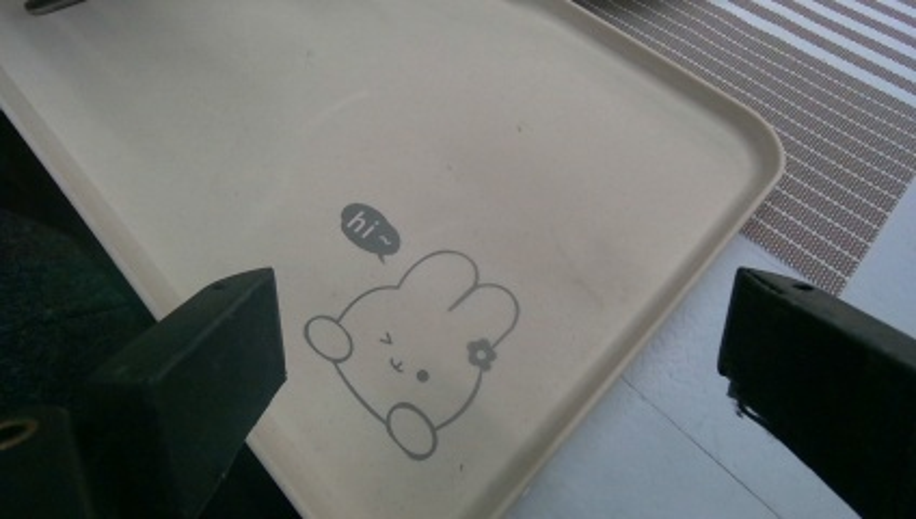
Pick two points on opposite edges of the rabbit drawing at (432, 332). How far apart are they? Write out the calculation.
Real span ≈ 6.9 cm
Endpoints: (358, 398), (489, 283)
Span in the image = √((489 - 358)² + (398 - 283)²) = 174 px
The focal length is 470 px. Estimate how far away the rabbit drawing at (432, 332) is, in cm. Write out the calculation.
Depth = focal length × real span / span in the image = 470 × 6.9 / 174 = 18.6 cm
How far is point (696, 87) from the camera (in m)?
0.247
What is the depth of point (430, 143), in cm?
23.1
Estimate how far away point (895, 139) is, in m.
0.251
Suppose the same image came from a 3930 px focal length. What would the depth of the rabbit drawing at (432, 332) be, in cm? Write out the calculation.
Depth = focal length × real span / span in the image = 3930 × 6.9 / 174 = 155.8 cm
